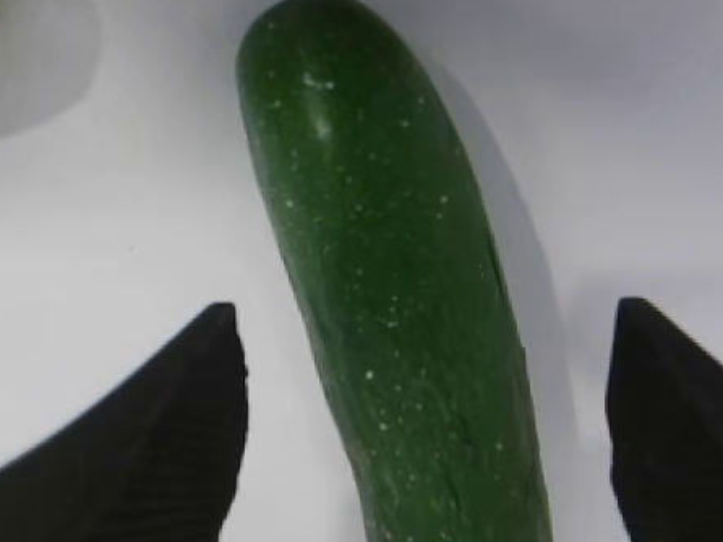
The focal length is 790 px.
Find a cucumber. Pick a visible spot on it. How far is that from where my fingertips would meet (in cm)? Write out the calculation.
Where the fingertips would meet: pixel (425, 354), depth: about 12.1 cm
Cucumber: pixel (397, 299), depth: about 14.4 cm
Ahead = object depth - fingertip depth = 14.4 - 12.1 = 2.3 cm
Right of the fingertips: about -0.5 cm
Down from the fingertips: about -0.5 cm
Straight-line distance = sqrt(ahead^2 + right^2 + down^2) = sqrt(2.3^2 + (-0.5)^2 + (-0.5)^2) = 2.4 cm
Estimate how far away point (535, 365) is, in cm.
19.7
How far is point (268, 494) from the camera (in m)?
0.187
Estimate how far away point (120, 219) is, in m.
0.170
